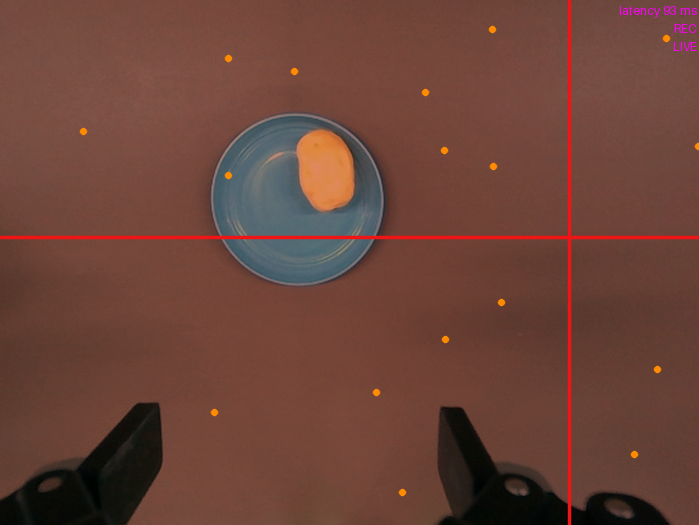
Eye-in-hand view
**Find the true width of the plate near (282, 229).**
202 millimetres

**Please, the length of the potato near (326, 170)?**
90 millimetres

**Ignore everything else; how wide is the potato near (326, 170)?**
61 millimetres

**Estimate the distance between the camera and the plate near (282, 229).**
572 millimetres

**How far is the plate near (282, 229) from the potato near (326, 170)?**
103 millimetres

